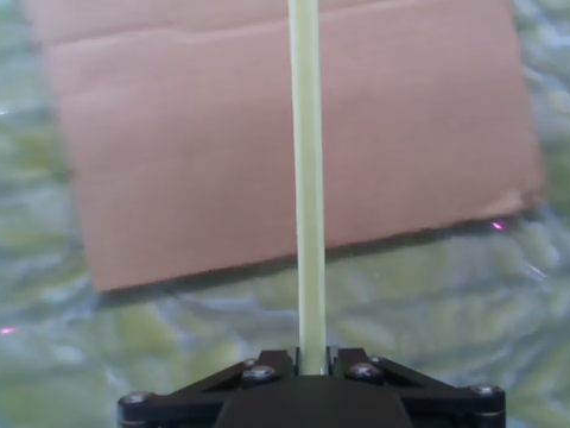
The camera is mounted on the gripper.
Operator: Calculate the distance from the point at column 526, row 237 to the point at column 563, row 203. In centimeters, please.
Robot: 3.2 cm.
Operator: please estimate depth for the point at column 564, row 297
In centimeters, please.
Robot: 33.9 cm.
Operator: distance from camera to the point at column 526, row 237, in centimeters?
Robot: 33.7 cm.
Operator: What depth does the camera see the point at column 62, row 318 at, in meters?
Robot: 0.348 m.
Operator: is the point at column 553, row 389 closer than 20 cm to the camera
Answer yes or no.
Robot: No.
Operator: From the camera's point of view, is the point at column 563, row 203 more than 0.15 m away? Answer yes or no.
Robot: Yes.
